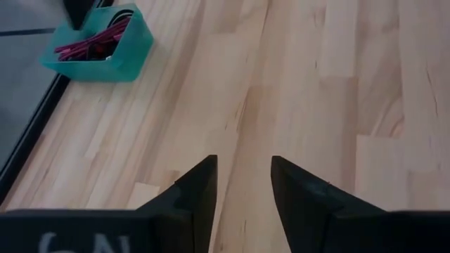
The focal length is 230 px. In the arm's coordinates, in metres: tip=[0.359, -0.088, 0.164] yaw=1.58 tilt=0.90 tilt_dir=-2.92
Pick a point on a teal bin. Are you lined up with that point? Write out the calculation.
Teal bin: at (119, 69)
Going straight down, the gripper lands at: (275, 219)
Gap right in the image ≈ -0.231 m
Gap up in the image ≈ 0.239 m
Image right, in the arm's axes = (cos(yaw), sin(yaw)) = (cos(1.58), sin(1.58)) = (-0.009, 1.000)
Image up, in the arm's axes = (-sin(yaw), cos(yaw)) = (-1.000, -0.009)
Move = gap right × image right + gap up × image up = -0.231 × (-0.009, 1.000) + 0.239 × (-1.000, -0.009) = (-0.237, -0.233) m
New position = tip + move = (0.359, -0.088) + (-0.237, -0.233) = (0.122, -0.321) m
Distance to move = √((-0.237)² + (-0.233)²) = 0.332 m
Lined up (within 0.02 m)? 0.332 ≥ 0.02, so no
